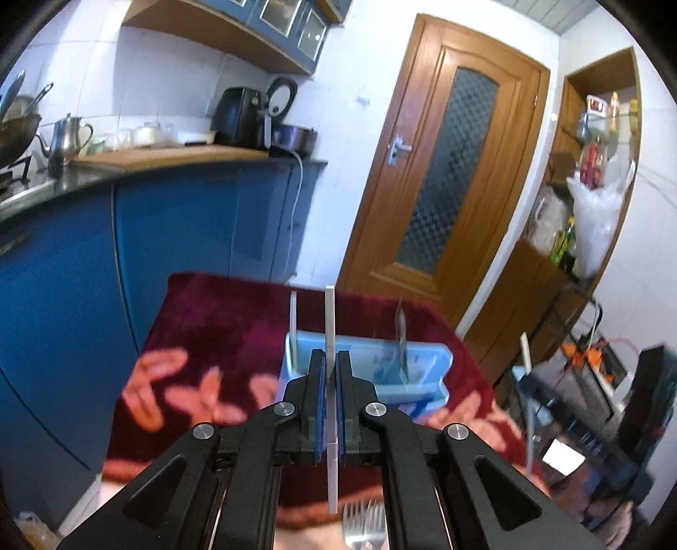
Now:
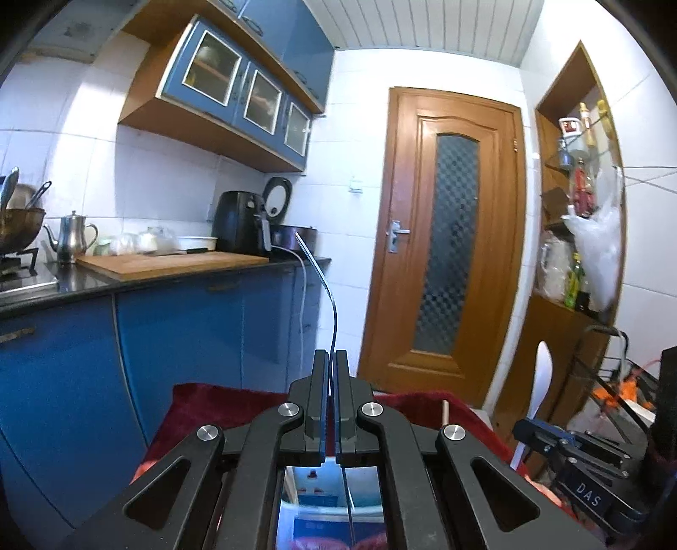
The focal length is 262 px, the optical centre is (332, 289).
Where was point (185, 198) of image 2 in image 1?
[186, 94]
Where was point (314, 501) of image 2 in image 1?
hidden
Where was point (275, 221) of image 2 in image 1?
[276, 120]
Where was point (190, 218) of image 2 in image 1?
[189, 113]
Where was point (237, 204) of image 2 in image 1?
[241, 100]
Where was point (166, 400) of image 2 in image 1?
[157, 293]
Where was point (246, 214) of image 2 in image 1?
[249, 111]
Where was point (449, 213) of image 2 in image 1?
[454, 141]
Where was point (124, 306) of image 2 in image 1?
[122, 198]
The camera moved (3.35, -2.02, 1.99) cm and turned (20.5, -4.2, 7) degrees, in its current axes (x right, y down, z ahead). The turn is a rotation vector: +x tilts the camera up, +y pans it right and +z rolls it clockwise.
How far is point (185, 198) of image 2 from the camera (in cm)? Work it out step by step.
In image 1: (186, 94)
Lens distortion: too large to triangulate
Depth by eye ≈ 105.3 cm
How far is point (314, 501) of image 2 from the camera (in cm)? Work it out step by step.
In image 1: hidden, so can't triangulate
Depth by eye ≈ 20.0 cm
